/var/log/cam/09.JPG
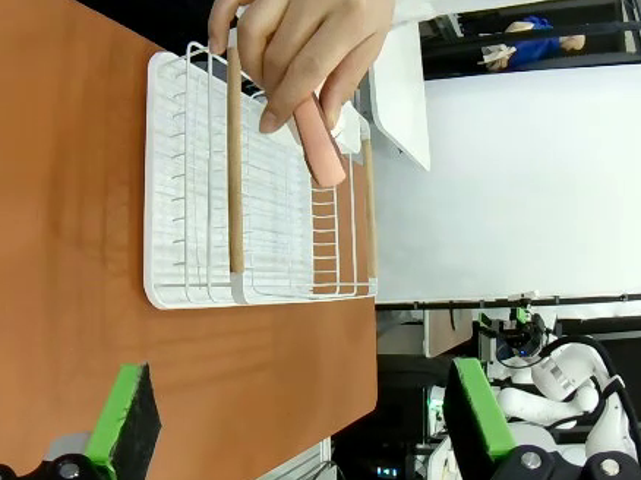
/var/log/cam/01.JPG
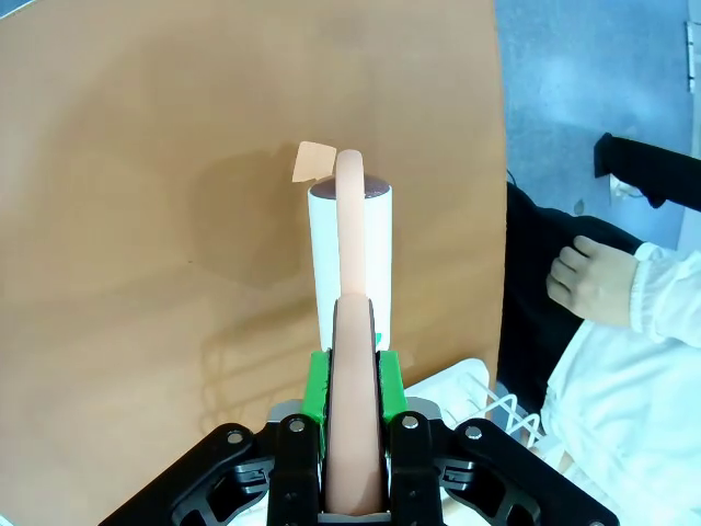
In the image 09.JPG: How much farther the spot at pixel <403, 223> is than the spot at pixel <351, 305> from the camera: 76.0 cm.
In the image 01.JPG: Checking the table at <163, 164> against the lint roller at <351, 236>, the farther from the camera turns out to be the table.
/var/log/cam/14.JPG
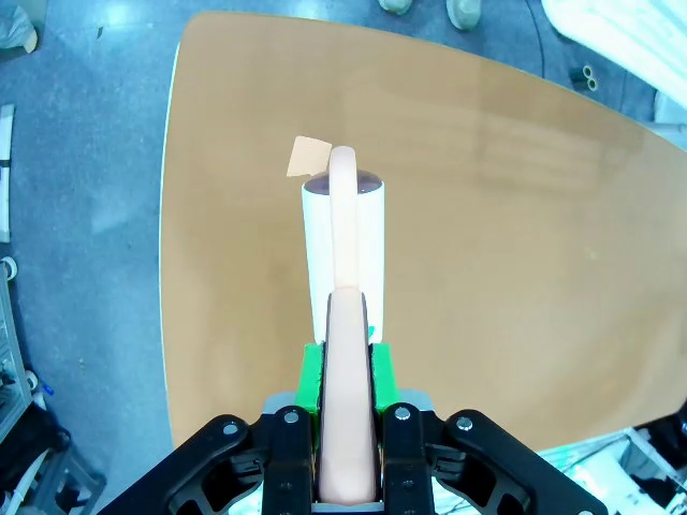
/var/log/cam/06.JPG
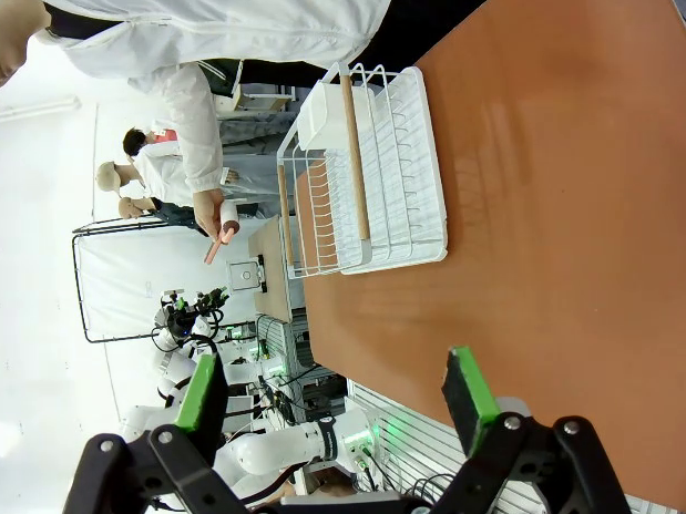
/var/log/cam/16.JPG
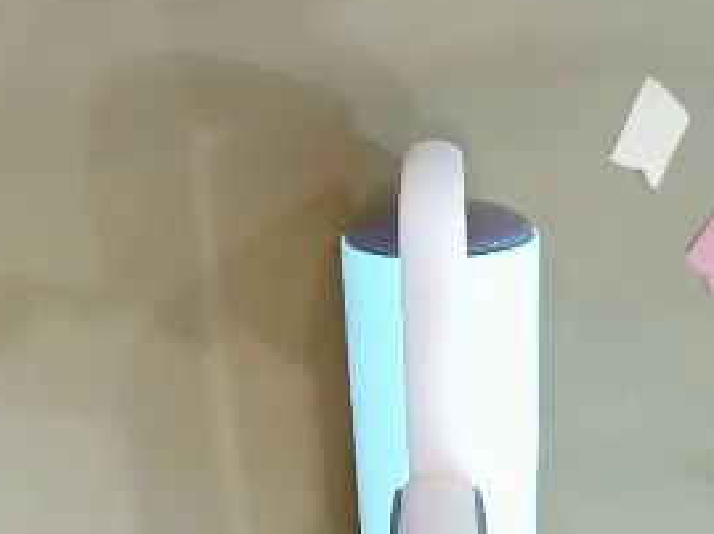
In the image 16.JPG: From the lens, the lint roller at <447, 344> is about 15.2 cm away.
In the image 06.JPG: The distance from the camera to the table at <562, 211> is 39.3 cm.
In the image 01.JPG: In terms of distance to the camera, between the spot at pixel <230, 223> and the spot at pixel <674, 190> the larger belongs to the spot at pixel <674, 190>.
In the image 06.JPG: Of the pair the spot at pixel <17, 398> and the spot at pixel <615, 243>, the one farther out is the spot at pixel <17, 398>.
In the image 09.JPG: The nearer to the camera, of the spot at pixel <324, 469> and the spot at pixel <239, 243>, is the spot at pixel <239, 243>.
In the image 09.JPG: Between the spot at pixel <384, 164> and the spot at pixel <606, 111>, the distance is 86.5 cm.
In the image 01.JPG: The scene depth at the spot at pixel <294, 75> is 21.8 cm.
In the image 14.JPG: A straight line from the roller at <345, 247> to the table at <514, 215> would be 37.3 cm long.
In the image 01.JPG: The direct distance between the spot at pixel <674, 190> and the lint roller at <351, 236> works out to 165.3 cm.
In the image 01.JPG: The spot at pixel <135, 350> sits 24.6 cm from the camera.
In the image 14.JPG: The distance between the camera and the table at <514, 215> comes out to 45.5 cm.
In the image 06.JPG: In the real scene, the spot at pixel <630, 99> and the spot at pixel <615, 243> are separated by 14.2 cm, point to point.
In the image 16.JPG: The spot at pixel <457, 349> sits 15.3 cm from the camera.
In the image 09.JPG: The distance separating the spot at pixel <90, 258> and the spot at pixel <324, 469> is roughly 86.7 cm.
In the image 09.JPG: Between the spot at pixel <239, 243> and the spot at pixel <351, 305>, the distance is 66.1 cm.
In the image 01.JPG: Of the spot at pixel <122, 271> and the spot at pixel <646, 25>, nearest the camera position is the spot at pixel <122, 271>.
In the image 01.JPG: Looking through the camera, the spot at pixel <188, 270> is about 24.2 cm away.
